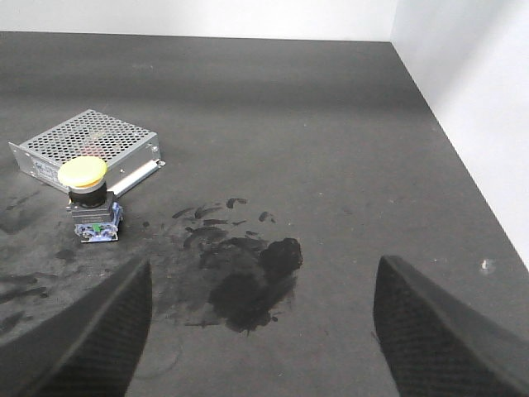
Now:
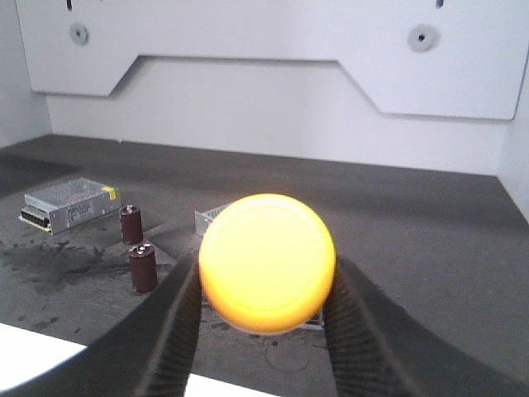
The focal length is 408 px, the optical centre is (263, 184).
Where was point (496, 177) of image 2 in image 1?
[390, 42]
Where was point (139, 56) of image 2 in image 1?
out of view
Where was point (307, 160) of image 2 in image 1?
[177, 39]
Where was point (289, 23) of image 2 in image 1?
out of view
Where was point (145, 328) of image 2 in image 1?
on the gripper
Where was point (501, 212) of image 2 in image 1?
[397, 88]
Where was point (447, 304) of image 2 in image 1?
[346, 226]
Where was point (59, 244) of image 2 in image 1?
out of view
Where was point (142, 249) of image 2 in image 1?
out of view
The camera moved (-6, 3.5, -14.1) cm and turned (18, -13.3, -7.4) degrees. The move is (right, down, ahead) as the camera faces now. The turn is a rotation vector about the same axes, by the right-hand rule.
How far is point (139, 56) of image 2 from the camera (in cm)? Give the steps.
In image 1: out of view, so can't triangulate
Estimated depth ≈ 107.1 cm
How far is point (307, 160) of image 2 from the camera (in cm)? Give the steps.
In image 1: (177, 39)
Lens distortion: small
With the camera's turn undone = (177, 39) rotated by (-18, 13.3, 7.4) degrees = (286, 171)
Shift in x = 286 − 307 = -21 px
Pixels from centre = 286 − 263 = 23 px
Depth = (focal length × move right − pixels from centre × move ahead) / shift = (408 × (-6) − 23 × (-14.1)) / (-21) = (-2448 − (-324.3)) / (-21) = -2123.7 / (-21) = 101.1 cm
